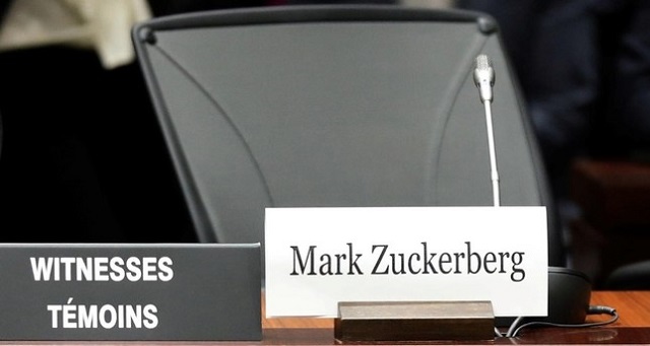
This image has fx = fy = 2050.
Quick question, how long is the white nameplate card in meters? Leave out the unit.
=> 0.28
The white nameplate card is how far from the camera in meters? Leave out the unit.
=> 2.06
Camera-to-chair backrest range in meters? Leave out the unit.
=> 2.73
